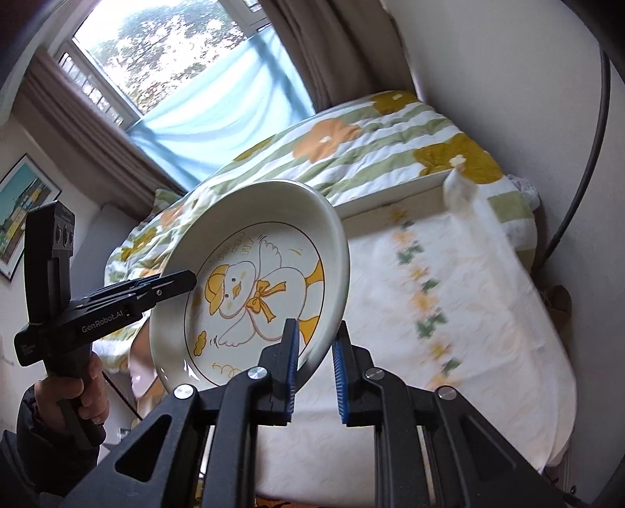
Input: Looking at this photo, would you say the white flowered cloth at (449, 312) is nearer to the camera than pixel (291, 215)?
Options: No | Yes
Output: No
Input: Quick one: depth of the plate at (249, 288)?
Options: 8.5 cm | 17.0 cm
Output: 17.0 cm
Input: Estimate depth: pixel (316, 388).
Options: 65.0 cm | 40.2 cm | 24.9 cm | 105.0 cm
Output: 24.9 cm
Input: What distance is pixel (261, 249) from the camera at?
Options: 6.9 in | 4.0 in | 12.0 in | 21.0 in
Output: 6.9 in
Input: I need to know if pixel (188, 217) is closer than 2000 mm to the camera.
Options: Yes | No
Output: Yes
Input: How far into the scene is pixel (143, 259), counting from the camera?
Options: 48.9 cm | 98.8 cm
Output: 98.8 cm
